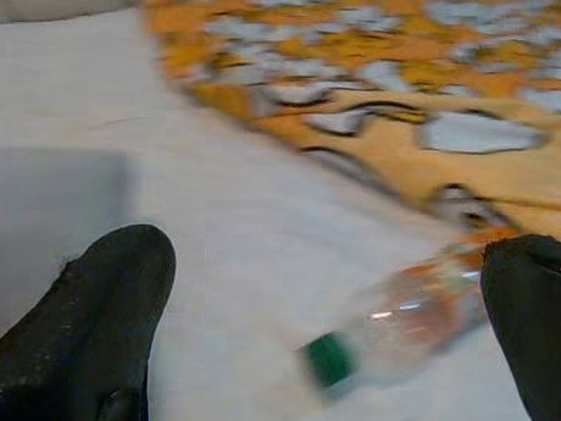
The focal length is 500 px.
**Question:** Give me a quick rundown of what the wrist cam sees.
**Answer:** Two black gripper fingers frame a white surface with a blurry clear plastic bottle lying on its side, green cap toward the camera. An orange and yellow patterned cloth is spread across the top right, and there's a greyish patch on the left.

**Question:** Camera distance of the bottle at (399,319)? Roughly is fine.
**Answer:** 0.35 metres.

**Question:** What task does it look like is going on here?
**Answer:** Probably picking up the bottle.

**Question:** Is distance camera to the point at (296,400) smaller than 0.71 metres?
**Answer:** Yes.

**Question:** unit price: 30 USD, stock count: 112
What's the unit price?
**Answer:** 30 USD

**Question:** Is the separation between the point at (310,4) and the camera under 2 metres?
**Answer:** Yes.

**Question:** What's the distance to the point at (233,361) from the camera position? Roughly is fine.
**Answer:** 0.32 metres.

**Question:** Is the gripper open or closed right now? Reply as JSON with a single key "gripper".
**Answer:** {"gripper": "open"}

